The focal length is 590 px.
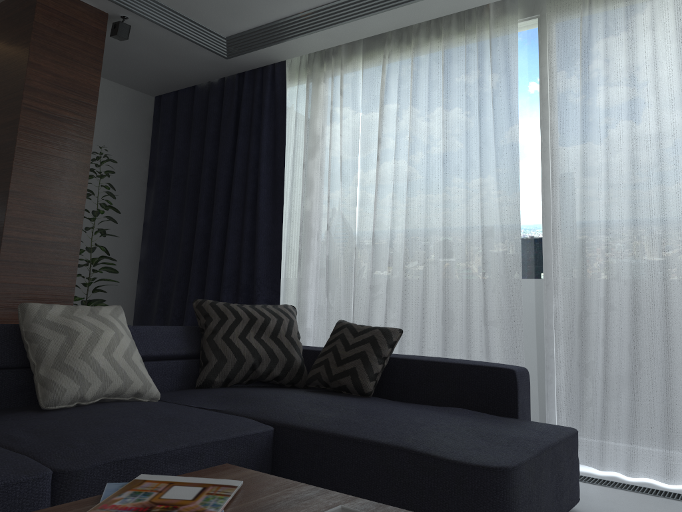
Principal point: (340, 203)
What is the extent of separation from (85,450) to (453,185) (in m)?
2.51

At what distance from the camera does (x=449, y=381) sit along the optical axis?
269 centimetres

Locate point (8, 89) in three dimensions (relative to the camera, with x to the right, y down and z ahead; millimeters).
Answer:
(-1951, -672, 3458)

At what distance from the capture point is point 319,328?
3964 mm

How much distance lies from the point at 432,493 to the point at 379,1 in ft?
8.93

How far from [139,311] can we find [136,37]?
7.36 feet

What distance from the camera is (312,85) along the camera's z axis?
4.34 metres

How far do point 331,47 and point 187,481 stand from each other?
3424 mm

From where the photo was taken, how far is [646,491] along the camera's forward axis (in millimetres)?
2555

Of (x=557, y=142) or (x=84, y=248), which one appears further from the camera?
(x=84, y=248)

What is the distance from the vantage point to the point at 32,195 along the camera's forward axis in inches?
132

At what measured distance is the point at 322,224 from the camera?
4.10m

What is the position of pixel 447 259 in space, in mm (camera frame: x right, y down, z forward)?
(625, 331, 3463)

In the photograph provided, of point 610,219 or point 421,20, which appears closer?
point 610,219

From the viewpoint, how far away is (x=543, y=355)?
10.5 feet

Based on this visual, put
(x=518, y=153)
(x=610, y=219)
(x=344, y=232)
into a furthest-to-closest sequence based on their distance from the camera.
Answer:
(x=344, y=232) > (x=518, y=153) > (x=610, y=219)

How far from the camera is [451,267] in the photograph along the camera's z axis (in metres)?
3.46

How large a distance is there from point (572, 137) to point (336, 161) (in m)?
1.59

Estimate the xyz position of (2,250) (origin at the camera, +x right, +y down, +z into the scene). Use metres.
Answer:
(-1.83, 0.25, 3.19)

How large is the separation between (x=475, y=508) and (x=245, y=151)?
3.35 meters

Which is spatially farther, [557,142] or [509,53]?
[509,53]

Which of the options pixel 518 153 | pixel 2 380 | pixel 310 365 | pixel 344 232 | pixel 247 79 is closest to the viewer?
pixel 2 380

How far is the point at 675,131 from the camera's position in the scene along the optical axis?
291 centimetres
